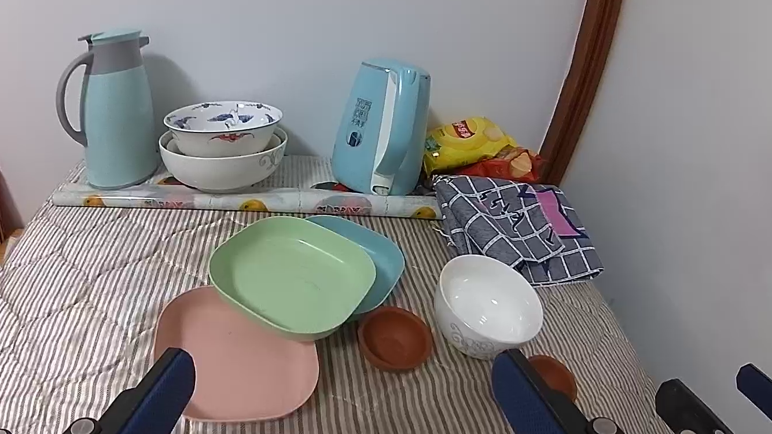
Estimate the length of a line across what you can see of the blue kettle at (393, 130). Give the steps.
True size ≈ 12.8 cm
Endpoints: (343, 118), (425, 138)
Size in the image = √((425 − 343)² + (138 − 118)²) = 84 px
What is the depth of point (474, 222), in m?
0.445
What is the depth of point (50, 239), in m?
0.365
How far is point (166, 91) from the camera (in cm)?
51.9
